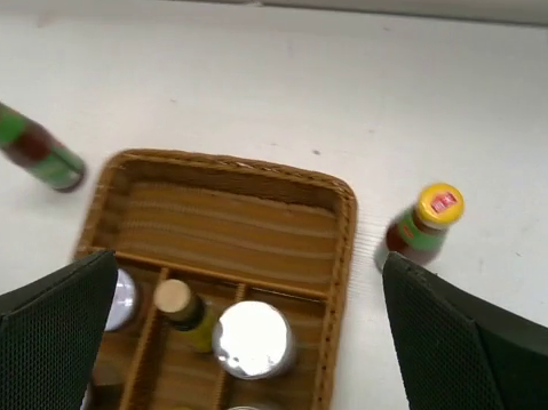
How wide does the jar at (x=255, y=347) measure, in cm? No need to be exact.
about 6 cm
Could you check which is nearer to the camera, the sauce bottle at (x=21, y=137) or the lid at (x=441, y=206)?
the lid
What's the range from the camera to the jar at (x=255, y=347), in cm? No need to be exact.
about 34 cm
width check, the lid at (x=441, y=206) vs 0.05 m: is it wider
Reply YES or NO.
NO
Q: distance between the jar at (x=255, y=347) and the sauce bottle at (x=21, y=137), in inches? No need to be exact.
about 13 in
